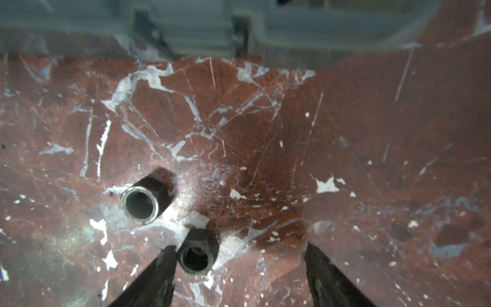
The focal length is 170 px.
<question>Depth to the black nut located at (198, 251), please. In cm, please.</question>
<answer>about 10cm</answer>
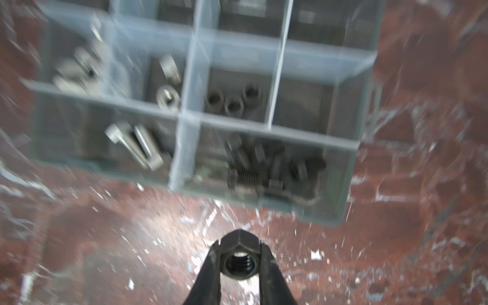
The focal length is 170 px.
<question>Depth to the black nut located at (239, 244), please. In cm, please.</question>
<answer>about 9cm</answer>
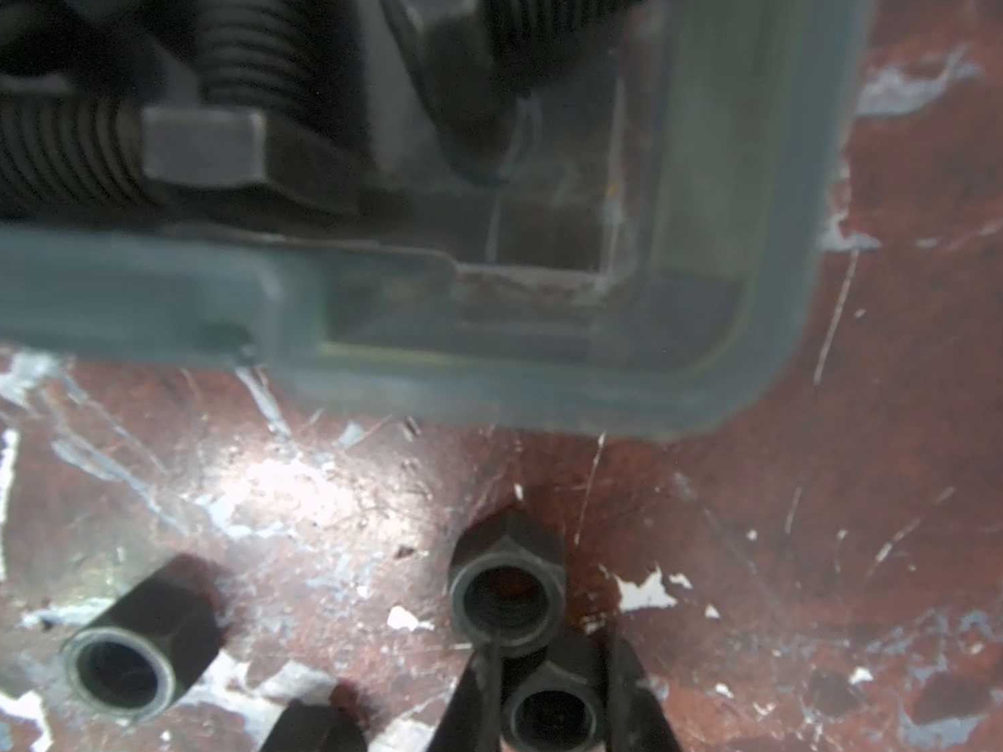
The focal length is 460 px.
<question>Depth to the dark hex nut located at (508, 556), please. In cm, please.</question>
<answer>about 8cm</answer>
